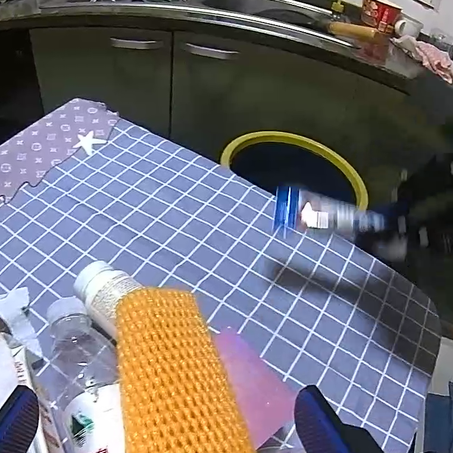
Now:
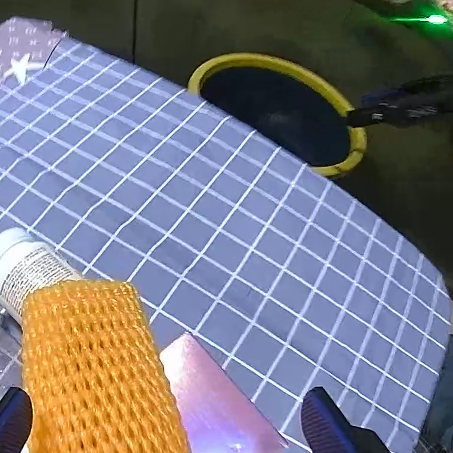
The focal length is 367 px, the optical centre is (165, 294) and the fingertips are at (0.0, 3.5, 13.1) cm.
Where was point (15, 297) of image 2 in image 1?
[104, 305]
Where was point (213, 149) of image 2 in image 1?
[243, 210]
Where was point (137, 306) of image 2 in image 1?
[197, 306]
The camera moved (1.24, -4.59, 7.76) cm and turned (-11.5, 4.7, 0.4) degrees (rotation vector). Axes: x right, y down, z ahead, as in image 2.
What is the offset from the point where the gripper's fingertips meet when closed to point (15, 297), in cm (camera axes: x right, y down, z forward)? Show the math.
Same point in image 1: (104, 305)
Lens distortion: small
With the camera's turn undone = (104, 305) rotated by (11.5, -4.7, -0.4) degrees = (71, 231)
Shift in y = 231 - 297 = -66 px
Pixels from centre = 231 - 294 = -63 px
Depth = (focal length * move down - pixels from centre * move ahead) / shift = (367 * (-4.59) - (-63) * 7.76) / (-66) = (-1684.53 - (-488.88)) / (-66) = -1195.65 / (-66) = 18.1 cm
Right of the camera ≈ -7.8 cm
Down from the camera ≈ 0.2 cm
Offset = (right, down, depth) - fingertips = (-7.8, 0.2, 18.1) - (0.0, 3.5, 13.1) = (-7.8, -3.3, 5.0) cm
Would the fingertips close on that exact spot? no
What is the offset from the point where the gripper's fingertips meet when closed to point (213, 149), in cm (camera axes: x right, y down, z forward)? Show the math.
Same point in image 1: (243, 210)
Lens distortion: too large to triangulate
Depth ≈ 28.5 cm
Right of the camera ≈ 3.9 cm
Down from the camera ≈ -12.0 cm
Offset = (right, down, depth) - fingertips = (3.9, -12.0, 28.5) - (0.0, 3.5, 13.1) = (3.9, -15.5, 15.4) cm
Would the fingertips close on that exact spot? no
